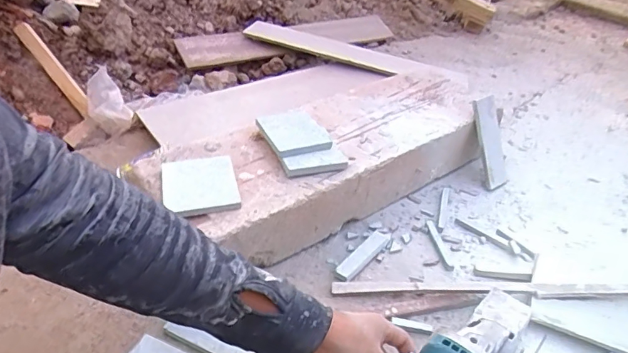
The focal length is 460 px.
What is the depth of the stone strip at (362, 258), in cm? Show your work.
Opposite edges: (340, 279), (389, 233)
True size ≈ 9.2 cm
Apparent size = sqrt((389 - 340)^2 + (279 - 233)^2) = 67 px
Depth = focal length * true size / apparent size = 460 * 9.2 / 67 = 63.2 cm
